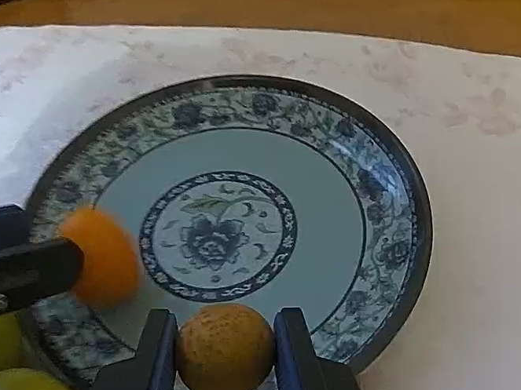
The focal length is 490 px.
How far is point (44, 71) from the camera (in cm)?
32.1
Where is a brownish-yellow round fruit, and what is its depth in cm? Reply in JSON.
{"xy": [225, 351], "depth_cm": 10.9}
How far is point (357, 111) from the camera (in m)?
0.219
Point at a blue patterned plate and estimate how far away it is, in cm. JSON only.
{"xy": [377, 183], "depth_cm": 20.1}
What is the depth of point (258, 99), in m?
0.243
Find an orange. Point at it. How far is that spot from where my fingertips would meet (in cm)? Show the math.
Where the fingertips would meet: pixel (232, 334), depth ~ 12.9 cm
Orange: pixel (106, 257), depth ~ 17.0 cm
Ahead = object depth - fingertip depth = 17.0 - 12.9 = 4.1 cm
Right of the fingertips ~ -4.5 cm
Down from the fingertips ~ -1.6 cm
Total distance = sqrt(ahead**2 + right**2 + down**2) = sqrt(4.1**2 + (-4.5)**2 + (-1.6)**2) = 6.3 cm
